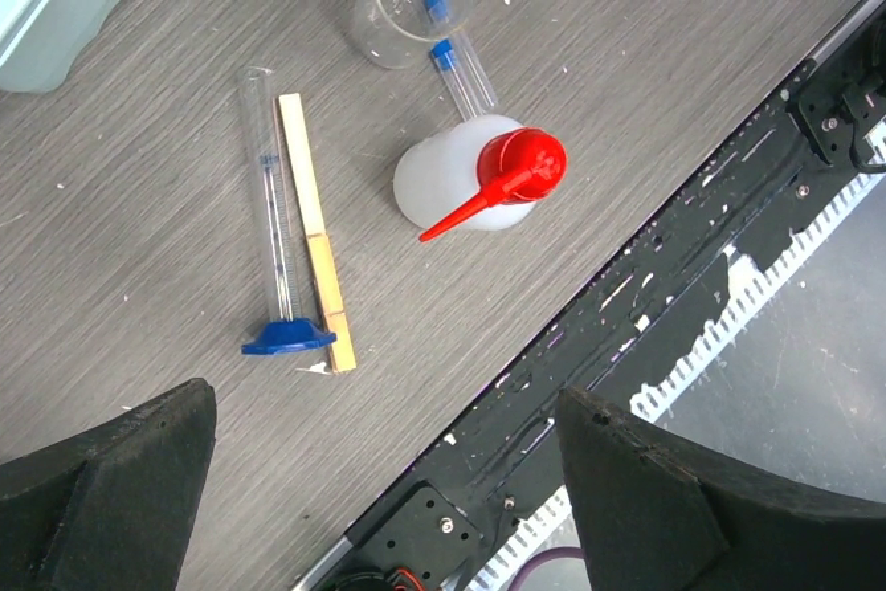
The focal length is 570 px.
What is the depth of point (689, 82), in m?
0.427
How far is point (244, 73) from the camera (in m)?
0.339
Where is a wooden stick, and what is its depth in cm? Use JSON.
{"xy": [344, 363], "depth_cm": 37.2}
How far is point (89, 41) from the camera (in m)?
0.313
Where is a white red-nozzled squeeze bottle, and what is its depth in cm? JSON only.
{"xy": [481, 171], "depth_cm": 27.1}
